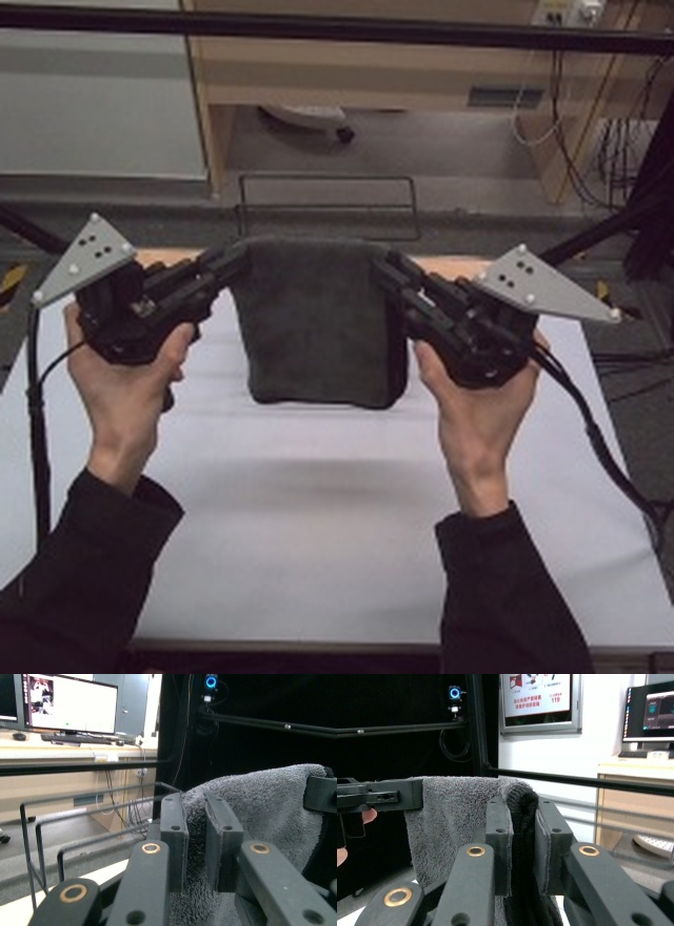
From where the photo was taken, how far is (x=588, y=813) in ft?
4.88

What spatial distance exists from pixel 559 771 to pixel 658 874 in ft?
2.92

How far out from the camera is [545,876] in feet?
0.27

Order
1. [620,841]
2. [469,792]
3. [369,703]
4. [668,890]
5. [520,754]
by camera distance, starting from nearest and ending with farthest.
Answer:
[668,890] < [469,792] < [369,703] < [520,754] < [620,841]

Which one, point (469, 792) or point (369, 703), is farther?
point (369, 703)

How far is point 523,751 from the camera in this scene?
1664mm

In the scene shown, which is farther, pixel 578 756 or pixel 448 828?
pixel 578 756

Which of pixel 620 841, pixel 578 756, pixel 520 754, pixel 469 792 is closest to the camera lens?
pixel 469 792

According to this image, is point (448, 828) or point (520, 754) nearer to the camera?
point (448, 828)

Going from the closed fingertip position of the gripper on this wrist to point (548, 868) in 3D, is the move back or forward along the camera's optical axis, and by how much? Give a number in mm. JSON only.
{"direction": "back", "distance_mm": 31}

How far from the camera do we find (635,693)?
1506mm

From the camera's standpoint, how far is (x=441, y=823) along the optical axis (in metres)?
0.16

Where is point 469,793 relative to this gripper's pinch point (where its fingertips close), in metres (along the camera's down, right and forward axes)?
(-0.013, -0.026, 0.021)

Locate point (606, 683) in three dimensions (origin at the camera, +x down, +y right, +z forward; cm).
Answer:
(-68.1, 58.7, 135.2)

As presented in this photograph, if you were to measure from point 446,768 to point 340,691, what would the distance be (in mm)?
701

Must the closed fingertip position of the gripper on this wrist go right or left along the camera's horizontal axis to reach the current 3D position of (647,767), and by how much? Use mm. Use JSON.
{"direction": "right", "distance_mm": 713}

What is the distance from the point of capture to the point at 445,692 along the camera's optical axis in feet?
4.62

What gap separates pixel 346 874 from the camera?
124.5cm

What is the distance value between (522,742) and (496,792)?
1593mm

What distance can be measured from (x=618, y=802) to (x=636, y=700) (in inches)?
27.71

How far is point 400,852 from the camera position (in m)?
1.47

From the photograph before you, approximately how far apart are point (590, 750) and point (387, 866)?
1.44 m

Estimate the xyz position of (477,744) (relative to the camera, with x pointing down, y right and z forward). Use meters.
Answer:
(-0.359, -0.182, 1.479)

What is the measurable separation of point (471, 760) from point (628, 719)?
1.11 metres

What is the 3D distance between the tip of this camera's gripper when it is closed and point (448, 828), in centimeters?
6.4

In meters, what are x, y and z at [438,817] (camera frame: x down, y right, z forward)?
(0.013, -0.049, 0.165)

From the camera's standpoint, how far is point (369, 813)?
0.20 m
